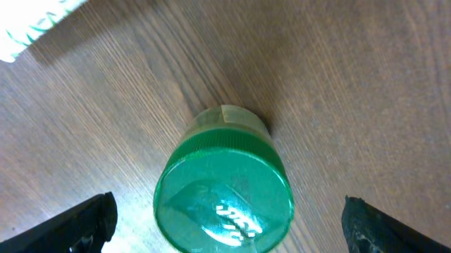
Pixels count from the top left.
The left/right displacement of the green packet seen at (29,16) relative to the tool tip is 12 cm to the left.
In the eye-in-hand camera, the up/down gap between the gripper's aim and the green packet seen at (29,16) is 7 cm up.
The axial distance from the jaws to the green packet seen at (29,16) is 8 cm.
